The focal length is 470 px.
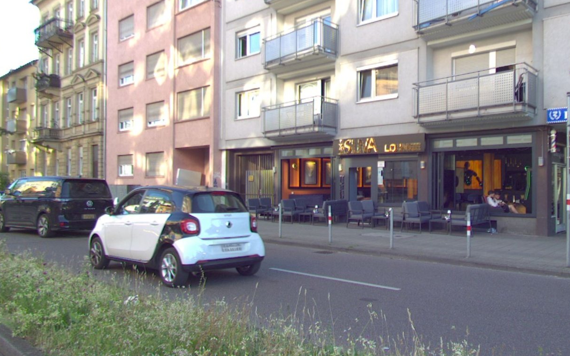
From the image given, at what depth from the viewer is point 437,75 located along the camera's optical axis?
50.2 ft

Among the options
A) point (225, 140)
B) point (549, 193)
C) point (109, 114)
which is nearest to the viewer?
point (549, 193)

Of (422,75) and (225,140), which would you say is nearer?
(422,75)

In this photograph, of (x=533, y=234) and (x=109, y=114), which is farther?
(x=109, y=114)

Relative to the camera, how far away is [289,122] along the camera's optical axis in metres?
18.6

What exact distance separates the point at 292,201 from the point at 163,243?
11557 millimetres

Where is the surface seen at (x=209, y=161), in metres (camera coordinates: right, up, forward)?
(-4.17, 0.94, 27.20)

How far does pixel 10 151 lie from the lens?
4866cm

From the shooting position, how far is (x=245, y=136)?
22.1 meters

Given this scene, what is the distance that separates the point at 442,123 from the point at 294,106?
6.24 m

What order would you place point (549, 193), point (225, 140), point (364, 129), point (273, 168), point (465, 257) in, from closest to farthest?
point (465, 257) < point (549, 193) < point (364, 129) < point (225, 140) < point (273, 168)

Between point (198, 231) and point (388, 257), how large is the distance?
5340mm

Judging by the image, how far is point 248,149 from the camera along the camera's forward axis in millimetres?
22444

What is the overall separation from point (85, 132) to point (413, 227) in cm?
2734

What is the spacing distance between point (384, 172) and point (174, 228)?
35.6 feet

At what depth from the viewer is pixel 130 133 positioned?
101 feet

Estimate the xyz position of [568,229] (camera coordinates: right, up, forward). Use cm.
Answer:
(900, -162, 1398)

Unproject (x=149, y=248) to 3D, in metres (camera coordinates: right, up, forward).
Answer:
(-2.08, -1.07, 7.67)

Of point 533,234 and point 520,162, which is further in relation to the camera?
point 520,162

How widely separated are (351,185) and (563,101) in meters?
8.15

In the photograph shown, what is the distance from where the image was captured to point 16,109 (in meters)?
47.7

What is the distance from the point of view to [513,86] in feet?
39.0

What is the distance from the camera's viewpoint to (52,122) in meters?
40.9
